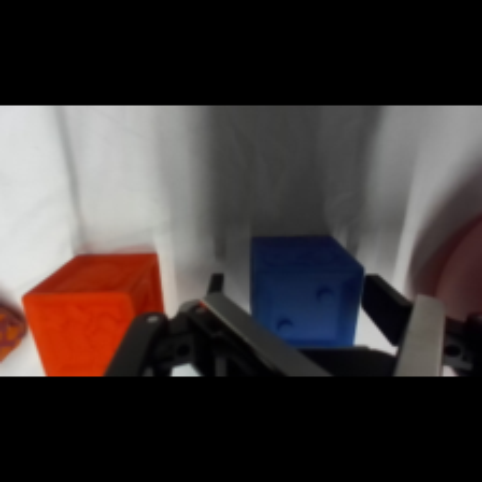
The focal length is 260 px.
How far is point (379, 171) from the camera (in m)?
0.165
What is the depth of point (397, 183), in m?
0.168
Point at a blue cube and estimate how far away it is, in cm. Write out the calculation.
Location: (304, 293)
Edges: (250, 292), (360, 292)
Size in pixels = 360 - 250 = 110 px
Actual size ≈ 5.8 cm
Depth = focal length * actual size / size in pixels = 260 * 5.8 / 110 = 13.7 cm
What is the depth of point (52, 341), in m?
0.142
